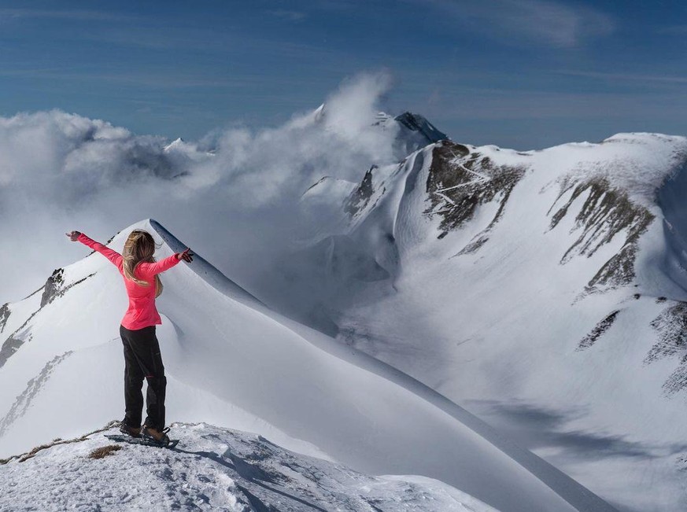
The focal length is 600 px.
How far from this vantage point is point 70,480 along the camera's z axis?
9.01 m

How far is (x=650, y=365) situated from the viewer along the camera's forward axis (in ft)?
142

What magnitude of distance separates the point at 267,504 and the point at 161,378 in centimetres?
276

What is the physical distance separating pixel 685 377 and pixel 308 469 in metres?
36.4

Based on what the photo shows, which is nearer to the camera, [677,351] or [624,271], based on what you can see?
[677,351]

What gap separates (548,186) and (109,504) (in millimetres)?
74454

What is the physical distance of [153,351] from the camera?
33.3 feet

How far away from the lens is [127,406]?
1048cm

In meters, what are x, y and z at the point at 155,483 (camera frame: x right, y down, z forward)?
(-2.84, 3.44, 9.06)

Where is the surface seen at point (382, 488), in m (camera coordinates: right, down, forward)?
(0.83, 4.98, 12.83)

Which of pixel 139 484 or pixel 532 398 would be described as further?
pixel 532 398

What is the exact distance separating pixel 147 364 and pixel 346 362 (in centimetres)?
1716

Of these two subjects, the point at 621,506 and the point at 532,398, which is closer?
the point at 621,506

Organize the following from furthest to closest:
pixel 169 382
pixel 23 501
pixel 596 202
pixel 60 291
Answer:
pixel 596 202 → pixel 60 291 → pixel 169 382 → pixel 23 501

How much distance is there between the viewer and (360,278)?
3137 inches

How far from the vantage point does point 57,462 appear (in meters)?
9.92

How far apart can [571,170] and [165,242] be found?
5423 cm

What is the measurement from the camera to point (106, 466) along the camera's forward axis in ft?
31.1

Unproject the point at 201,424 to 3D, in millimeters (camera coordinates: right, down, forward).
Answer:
(-3185, 3766, 13406)

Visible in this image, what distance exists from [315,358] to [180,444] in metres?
15.7

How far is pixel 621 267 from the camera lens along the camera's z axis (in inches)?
2175

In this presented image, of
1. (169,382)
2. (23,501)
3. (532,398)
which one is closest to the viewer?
(23,501)

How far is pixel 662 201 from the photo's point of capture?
64.2 meters
